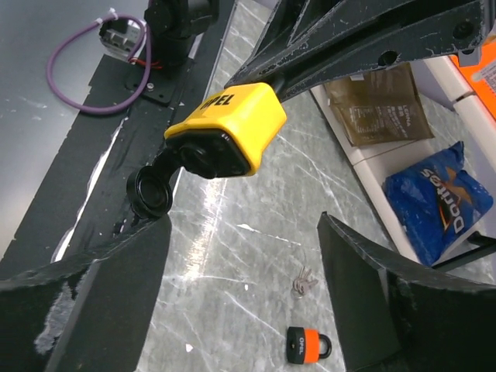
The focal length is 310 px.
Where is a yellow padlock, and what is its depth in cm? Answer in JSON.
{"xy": [242, 118], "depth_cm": 11.8}
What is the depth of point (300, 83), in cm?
15.6
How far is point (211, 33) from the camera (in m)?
0.583
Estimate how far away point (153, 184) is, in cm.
12.8
